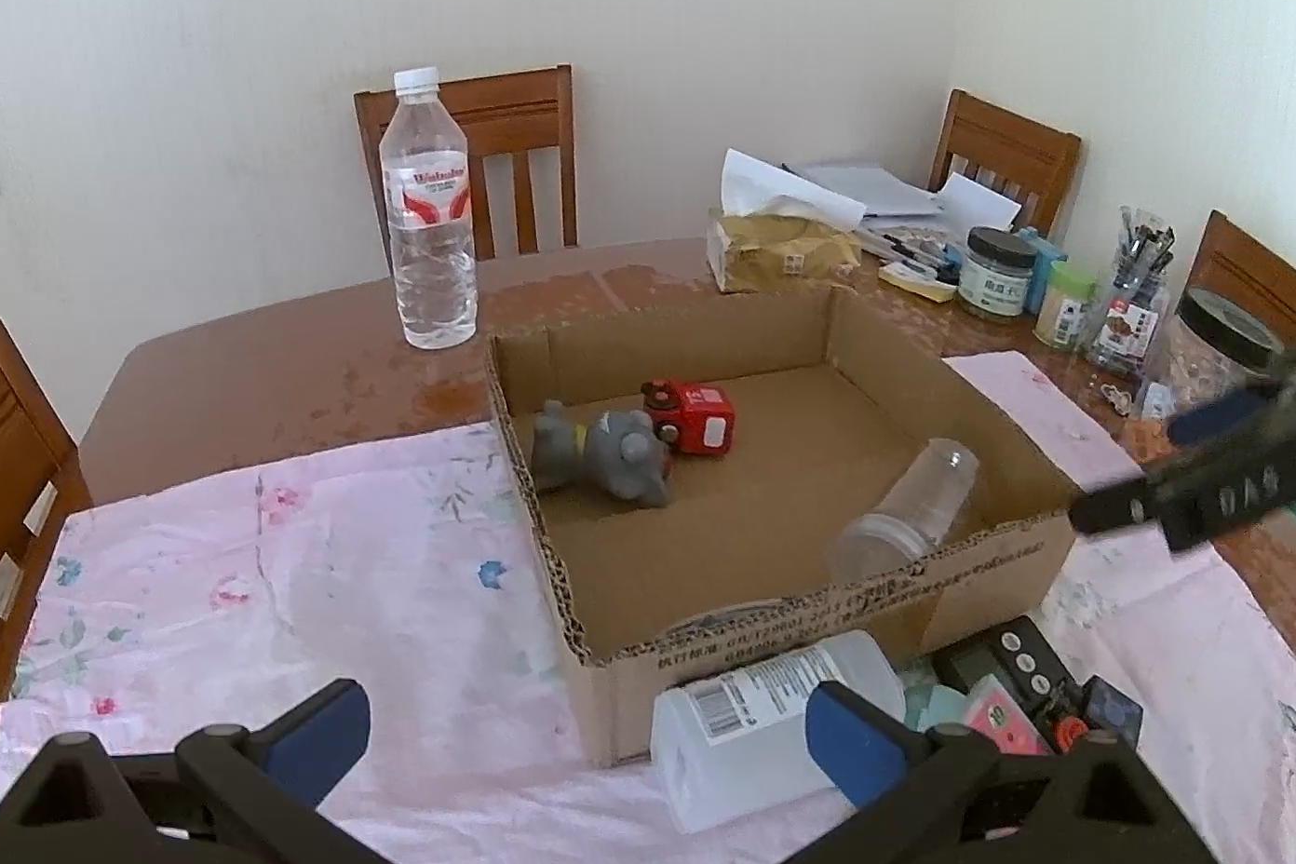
To grasp the red toy truck, what opening width is needed?
Answer:
1.9 inches
From where the camera stands, is the cardboard box at column 717, row 580 or the red toy truck closer?
Answer:
The cardboard box
Please tell me the depth of the grey toy as seen from the camera.
Answer:
13.6 inches
